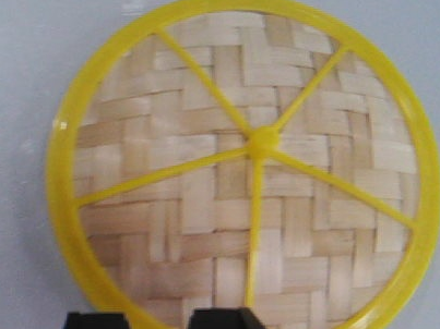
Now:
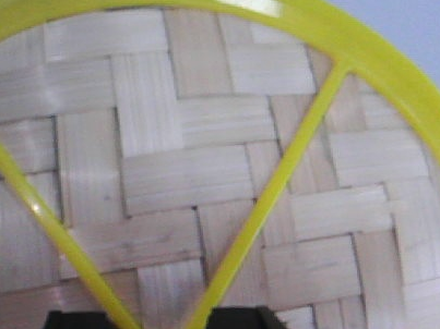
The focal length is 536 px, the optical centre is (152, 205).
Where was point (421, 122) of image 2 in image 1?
[383, 75]
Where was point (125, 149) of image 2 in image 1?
[244, 61]
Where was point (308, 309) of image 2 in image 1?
[325, 136]
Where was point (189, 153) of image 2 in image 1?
[273, 66]
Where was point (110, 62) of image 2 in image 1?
[238, 29]
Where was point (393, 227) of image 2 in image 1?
[367, 113]
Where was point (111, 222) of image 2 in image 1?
[237, 87]
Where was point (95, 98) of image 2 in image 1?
[231, 41]
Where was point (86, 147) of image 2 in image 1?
[226, 59]
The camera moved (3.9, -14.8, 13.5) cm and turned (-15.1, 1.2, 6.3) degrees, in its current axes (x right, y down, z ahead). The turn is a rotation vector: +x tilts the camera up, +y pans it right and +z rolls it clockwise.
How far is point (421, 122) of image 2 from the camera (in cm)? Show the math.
Match in image 1: (383, 75)
Lens distortion: small
Corrected for the turn = (383, 75) rotated by (15.1, -1.2, -6.3) degrees = (370, -115)
Shift in y = -115 - 122 = -237 px
Pixels from centre = -115 - 205 = -320 px
Depth = (focal length * move down - pixels from centre * move ahead) / shift = (536 * (-14.8) - (-320) * 13.5) / (-237) = (-7932.8 - (-4320)) / (-237) = -3612.8 / (-237) = 15.2 cm
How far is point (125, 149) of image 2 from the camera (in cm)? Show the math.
Match in image 1: (244, 61)
Lens distortion: small
Corrected for the turn = (244, 61) rotated by (15.1, -1.2, -6.3) degrees = (216, -115)
Shift in y = -115 - 149 = -264 px
Pixels from centre = -115 - 205 = -320 px
Depth = (focal length * move down - pixels from centre * move ahead) / shift = (536 * (-14.8) - (-320) * 13.5) / (-264) = (-7932.8 - (-4320)) / (-264) = -3612.8 / (-264) = 13.7 cm
